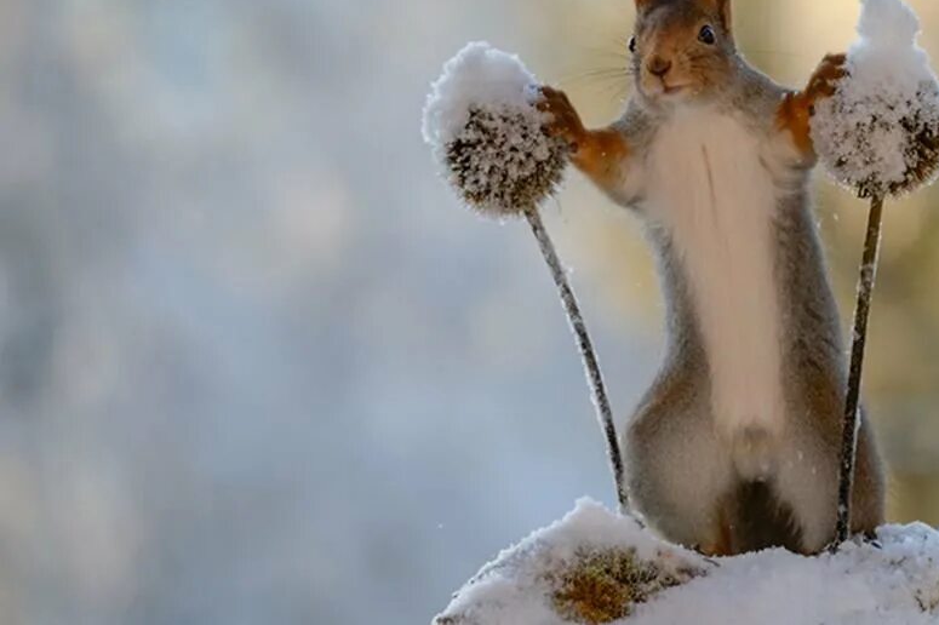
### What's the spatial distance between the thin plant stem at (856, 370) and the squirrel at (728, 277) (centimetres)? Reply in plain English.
The direct distance between the thin plant stem at (856, 370) and the squirrel at (728, 277) works out to 6.5 cm.

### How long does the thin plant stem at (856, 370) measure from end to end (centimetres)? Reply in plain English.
The longest side of the thin plant stem at (856, 370) is approximately 12.4 cm.

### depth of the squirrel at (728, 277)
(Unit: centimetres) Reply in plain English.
The squirrel at (728, 277) lies at roughly 82.5 cm from the camera.

